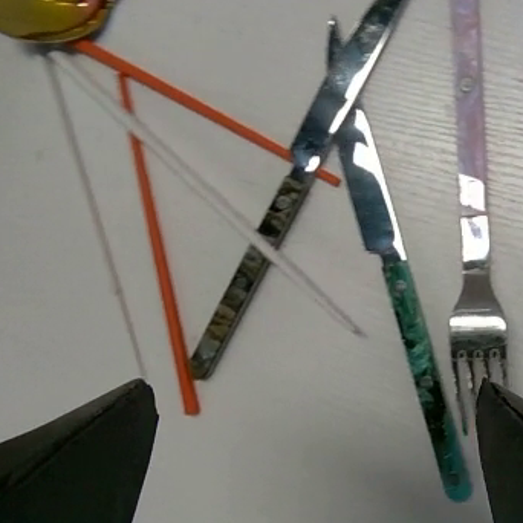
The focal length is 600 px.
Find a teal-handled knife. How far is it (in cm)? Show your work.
Location: (367, 190)
Edges: (347, 117), (457, 500)
Size in pixels = sqrt((457 - 347)**2 + (500 - 117)**2) = 398 px
Real size ~ 18.9 cm
Depth = focal length * real size / size in pixels = 600 * 18.9 / 398 = 28.5 cm
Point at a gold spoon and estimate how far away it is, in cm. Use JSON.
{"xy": [52, 3], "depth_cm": 30.8}
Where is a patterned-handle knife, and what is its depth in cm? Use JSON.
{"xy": [358, 57], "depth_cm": 28.2}
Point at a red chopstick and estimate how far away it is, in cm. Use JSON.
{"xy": [86, 46], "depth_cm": 32.4}
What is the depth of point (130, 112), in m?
0.322
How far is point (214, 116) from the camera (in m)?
0.306
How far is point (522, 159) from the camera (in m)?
0.265
